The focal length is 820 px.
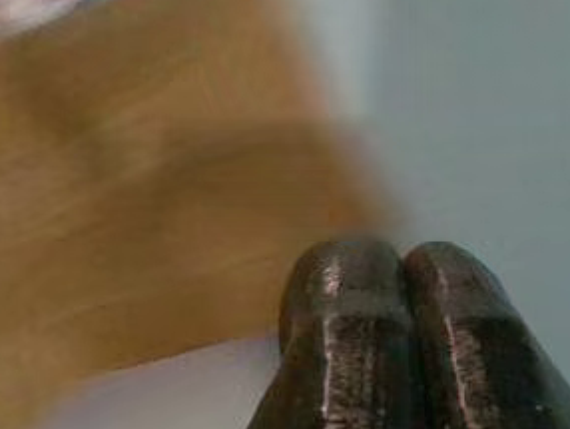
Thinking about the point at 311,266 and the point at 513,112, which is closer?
the point at 311,266

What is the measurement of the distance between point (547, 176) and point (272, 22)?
0.056m

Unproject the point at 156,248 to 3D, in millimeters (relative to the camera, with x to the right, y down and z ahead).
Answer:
(-19, 5, 121)

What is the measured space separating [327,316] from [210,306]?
1.74 inches

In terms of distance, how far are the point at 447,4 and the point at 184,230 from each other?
0.074 metres

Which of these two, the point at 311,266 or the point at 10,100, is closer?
the point at 311,266

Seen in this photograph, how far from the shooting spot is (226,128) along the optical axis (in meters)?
0.133

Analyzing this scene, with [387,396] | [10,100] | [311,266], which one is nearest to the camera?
[387,396]

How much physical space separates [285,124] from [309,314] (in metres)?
0.063

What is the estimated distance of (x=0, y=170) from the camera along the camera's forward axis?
0.134 m

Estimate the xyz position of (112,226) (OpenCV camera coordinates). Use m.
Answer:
(-0.026, 0.002, 0.125)

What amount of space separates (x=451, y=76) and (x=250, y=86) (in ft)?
0.122

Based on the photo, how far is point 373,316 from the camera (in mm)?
73

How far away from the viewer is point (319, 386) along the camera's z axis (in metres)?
0.066

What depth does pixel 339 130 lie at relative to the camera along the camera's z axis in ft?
0.446

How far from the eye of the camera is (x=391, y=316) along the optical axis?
2.92 inches

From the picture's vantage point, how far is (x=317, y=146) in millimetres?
134

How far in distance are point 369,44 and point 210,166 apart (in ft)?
0.135

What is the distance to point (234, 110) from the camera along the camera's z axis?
13.5 cm

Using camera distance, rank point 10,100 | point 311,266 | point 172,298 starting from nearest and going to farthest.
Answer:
point 311,266
point 172,298
point 10,100

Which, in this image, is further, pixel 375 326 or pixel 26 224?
pixel 26 224

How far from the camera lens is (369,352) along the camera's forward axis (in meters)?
0.069

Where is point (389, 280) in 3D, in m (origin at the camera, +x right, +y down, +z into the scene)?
(0.011, 0.007, 0.082)
